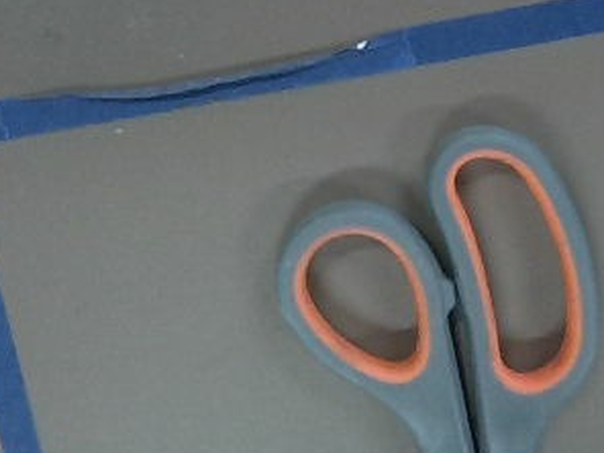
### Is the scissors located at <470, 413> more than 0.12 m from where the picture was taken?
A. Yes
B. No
A. Yes

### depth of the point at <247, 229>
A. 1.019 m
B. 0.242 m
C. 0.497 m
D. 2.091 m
B. 0.242 m

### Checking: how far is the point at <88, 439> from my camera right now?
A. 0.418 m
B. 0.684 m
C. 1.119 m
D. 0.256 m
D. 0.256 m

